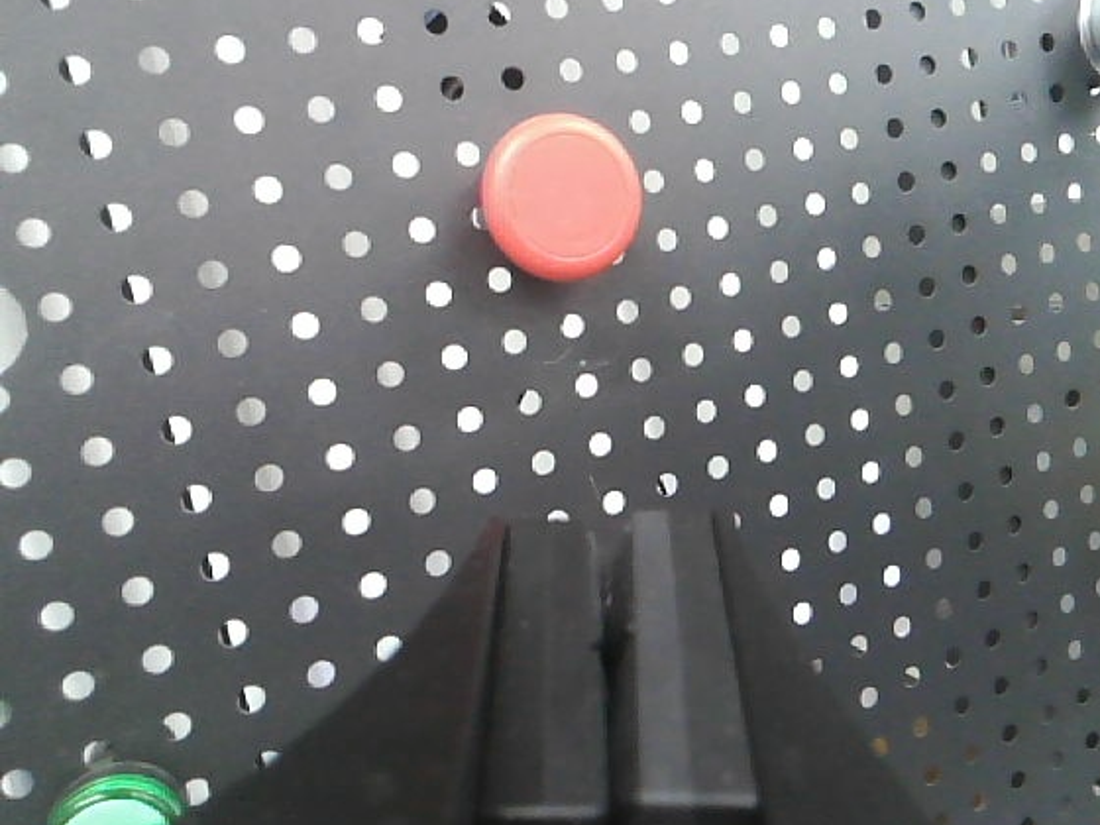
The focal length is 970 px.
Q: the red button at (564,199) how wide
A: 4 centimeters.
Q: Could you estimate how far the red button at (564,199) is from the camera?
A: 23 centimeters.
